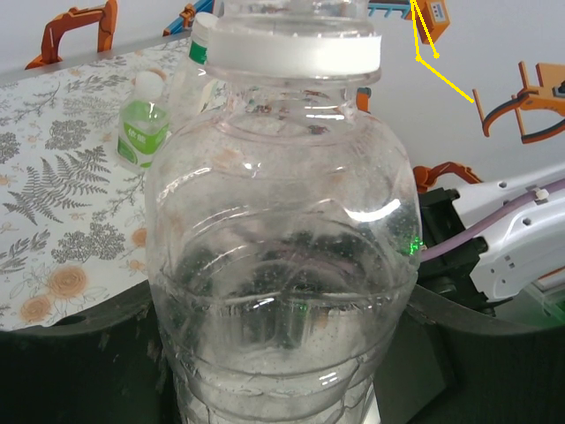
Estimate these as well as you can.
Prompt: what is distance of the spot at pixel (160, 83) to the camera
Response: The spot at pixel (160, 83) sits about 0.437 m away.

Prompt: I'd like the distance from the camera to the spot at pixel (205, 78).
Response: Maybe 0.516 m.

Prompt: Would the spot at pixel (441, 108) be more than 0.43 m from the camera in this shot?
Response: yes

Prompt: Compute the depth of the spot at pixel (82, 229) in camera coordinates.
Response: 0.456 m, roughly.

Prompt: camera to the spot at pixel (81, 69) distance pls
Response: It's 0.605 m away.

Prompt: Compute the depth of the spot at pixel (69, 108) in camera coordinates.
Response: 0.550 m.

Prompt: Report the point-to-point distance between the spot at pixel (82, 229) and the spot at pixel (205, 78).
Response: approx 0.276 m

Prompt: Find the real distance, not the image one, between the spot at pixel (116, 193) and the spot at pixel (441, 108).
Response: Just about 0.649 m.

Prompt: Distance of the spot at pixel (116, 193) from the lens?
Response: The depth is 0.503 m.

